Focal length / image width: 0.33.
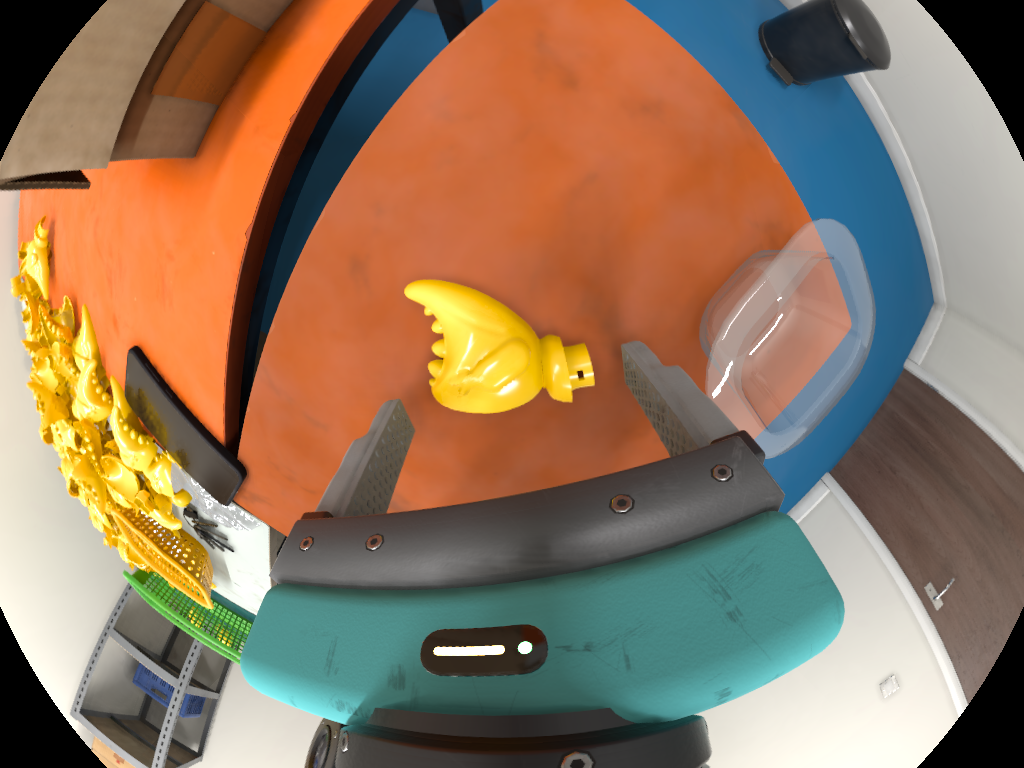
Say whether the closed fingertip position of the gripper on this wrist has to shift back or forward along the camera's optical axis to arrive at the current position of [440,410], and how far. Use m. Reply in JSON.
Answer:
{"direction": "forward", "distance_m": 0.028}

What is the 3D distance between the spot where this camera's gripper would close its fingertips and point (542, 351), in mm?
23

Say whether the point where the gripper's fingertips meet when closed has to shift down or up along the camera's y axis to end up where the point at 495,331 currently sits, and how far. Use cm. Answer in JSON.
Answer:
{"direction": "up", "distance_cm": 2.5}

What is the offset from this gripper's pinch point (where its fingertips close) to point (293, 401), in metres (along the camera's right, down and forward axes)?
(-0.135, 0.008, 0.025)

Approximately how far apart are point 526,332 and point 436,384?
49 mm

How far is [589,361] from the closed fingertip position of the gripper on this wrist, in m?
0.040

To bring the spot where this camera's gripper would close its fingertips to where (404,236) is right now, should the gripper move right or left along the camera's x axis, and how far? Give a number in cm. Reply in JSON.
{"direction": "left", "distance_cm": 4.9}

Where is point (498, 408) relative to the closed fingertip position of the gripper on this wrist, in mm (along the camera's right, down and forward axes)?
(-6, 9, 3)

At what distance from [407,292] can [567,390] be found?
0.088m

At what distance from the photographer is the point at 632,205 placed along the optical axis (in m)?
0.131

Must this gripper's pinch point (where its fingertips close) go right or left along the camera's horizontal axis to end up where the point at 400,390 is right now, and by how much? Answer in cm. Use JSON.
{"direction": "left", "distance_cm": 6.0}

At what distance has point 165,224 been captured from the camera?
0.378ft

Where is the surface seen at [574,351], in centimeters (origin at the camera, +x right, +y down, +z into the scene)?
(3.0, -1.6, 16.0)

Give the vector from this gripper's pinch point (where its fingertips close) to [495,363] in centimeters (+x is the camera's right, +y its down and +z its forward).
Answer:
(-0.7, -1.1, -1.2)

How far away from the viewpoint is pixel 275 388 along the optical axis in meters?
0.173

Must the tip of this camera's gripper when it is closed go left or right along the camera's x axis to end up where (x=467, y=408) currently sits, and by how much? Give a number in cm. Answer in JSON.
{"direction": "left", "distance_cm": 2.1}

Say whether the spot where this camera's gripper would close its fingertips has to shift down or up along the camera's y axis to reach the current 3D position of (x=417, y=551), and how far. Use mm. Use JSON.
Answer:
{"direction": "down", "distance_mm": 29}

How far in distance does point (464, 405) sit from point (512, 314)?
0.157ft

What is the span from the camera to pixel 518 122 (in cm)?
11.4

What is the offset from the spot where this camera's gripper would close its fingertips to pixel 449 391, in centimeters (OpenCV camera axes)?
(-2.8, 0.1, -0.1)
